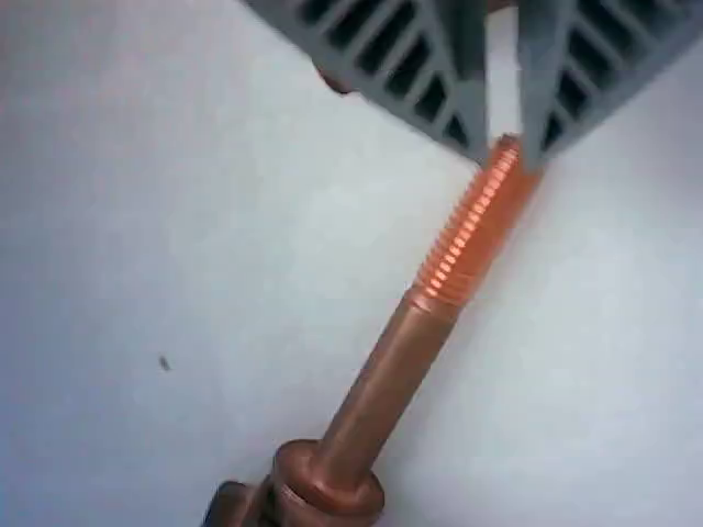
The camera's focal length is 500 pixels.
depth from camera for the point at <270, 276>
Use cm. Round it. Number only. 17
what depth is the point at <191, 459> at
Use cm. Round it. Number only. 15
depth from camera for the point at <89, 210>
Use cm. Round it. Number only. 17
